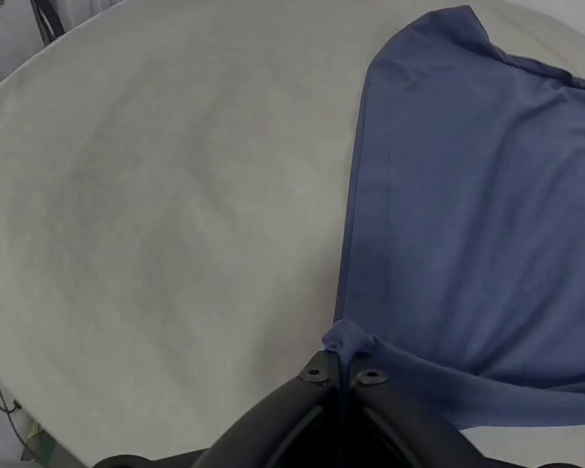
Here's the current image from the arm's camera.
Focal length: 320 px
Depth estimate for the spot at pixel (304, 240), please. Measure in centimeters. around 17.1 cm
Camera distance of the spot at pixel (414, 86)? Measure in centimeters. around 24.4 cm
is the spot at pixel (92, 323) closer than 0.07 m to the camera no
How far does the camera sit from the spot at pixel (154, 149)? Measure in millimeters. around 223 mm
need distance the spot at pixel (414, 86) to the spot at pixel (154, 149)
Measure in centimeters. around 22.3 cm
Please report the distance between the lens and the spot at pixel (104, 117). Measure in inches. around 10.1 in
